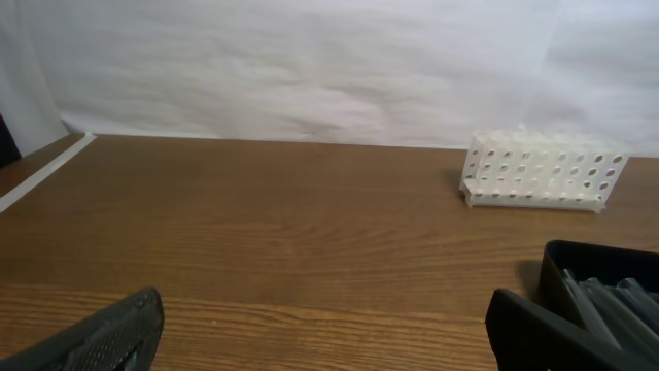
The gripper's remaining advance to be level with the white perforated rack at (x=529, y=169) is 13.1 inches.
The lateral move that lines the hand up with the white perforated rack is 10.2 inches right.
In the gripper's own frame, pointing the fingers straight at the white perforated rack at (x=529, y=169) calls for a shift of 10.2 inches right and 3.8 inches down.
